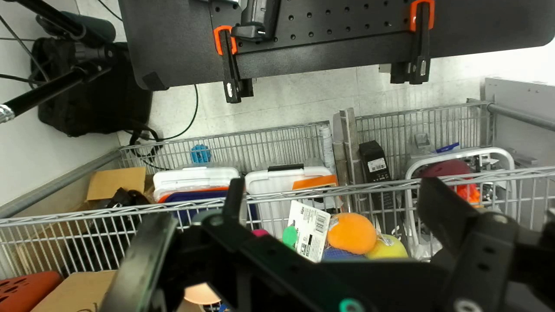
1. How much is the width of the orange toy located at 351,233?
7.7 centimeters.
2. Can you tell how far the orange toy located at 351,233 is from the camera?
52.9 centimeters.
